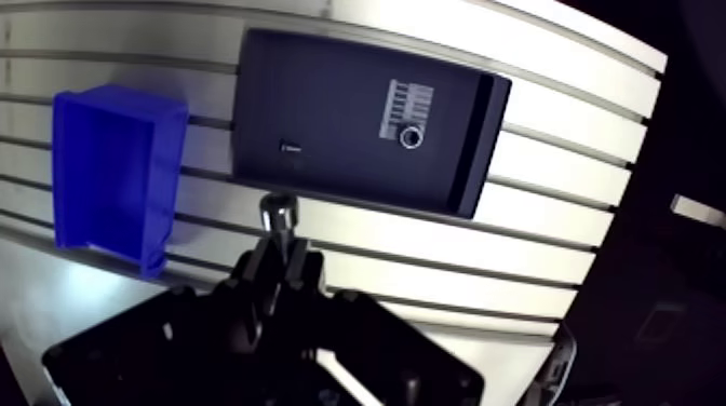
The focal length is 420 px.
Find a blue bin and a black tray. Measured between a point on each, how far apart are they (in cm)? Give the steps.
Blue bin: pixel (119, 125), depth ≈ 33.7 cm
Black tray: pixel (334, 93), depth ≈ 32.7 cm
Offset across the image ≈ 20.6 cm
Depth offset = 33.7 − 32.7 = 1.0 cm
Straight-line distance = √(offset across the image² + depth offset²) = √(20.6² + 1.0²) = 20.6 cm
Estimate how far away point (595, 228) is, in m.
0.389
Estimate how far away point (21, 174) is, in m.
0.357
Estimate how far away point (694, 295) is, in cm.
163.3
